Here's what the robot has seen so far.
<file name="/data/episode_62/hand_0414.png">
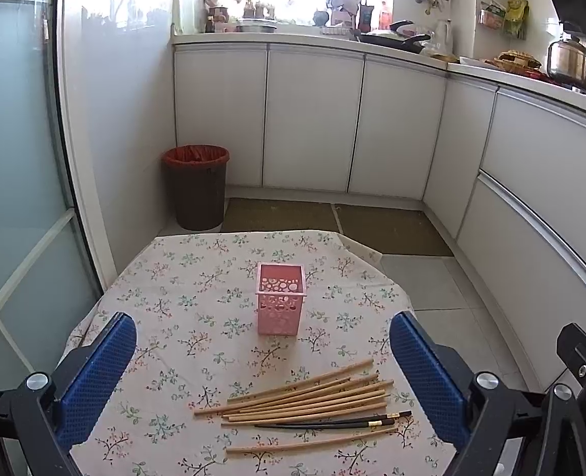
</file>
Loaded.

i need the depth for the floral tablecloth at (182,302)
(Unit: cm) 55.8 cm
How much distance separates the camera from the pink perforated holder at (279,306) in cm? 48.1 cm
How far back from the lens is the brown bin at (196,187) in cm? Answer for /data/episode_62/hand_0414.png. 113.2 cm
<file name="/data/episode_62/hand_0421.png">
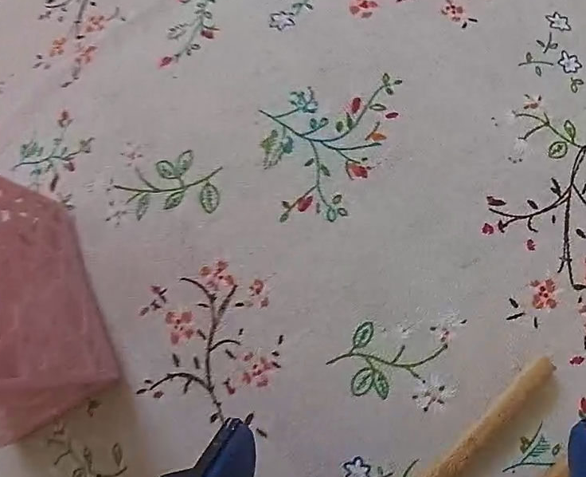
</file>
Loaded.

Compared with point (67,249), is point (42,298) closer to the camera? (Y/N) Y
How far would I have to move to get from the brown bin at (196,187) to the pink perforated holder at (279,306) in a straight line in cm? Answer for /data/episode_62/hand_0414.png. 79.3 cm
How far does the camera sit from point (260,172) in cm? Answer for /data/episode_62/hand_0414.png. 141.2 cm
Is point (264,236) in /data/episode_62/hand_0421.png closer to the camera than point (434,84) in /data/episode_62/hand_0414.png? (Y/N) Y
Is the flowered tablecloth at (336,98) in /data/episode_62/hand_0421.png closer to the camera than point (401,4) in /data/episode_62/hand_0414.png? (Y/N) Y
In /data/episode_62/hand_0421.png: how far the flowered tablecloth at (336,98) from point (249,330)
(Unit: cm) 8.0 cm
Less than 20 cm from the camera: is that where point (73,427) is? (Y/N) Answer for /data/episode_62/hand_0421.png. Y
